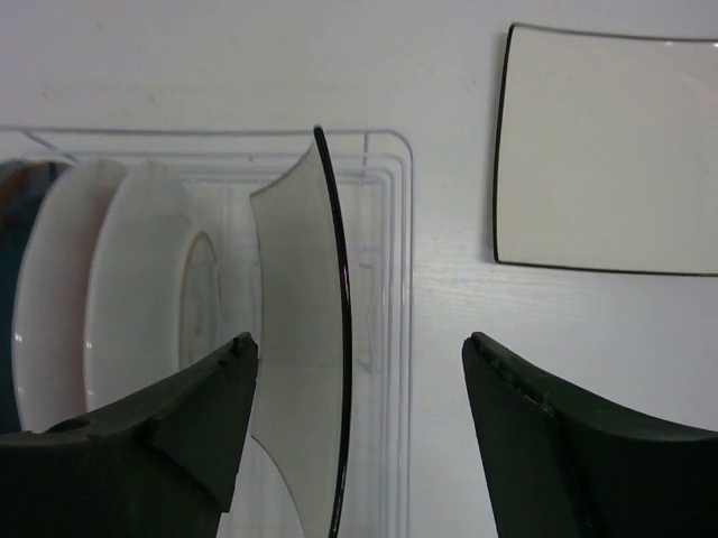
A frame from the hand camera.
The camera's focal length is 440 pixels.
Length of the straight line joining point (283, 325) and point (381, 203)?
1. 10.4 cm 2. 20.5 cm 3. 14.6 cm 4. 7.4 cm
3. 14.6 cm
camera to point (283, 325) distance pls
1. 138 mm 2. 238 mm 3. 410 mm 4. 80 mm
3. 410 mm
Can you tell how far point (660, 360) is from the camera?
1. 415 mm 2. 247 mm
1. 415 mm
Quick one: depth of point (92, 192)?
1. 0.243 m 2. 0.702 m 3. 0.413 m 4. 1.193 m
1. 0.243 m
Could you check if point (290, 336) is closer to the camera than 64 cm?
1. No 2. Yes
2. Yes
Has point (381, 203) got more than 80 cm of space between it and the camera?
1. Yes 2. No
2. No
